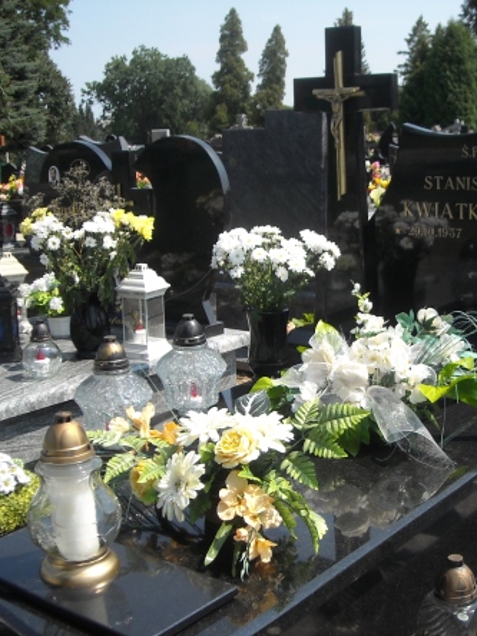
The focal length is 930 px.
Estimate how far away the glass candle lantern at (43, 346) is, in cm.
310.5
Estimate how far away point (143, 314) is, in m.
3.297
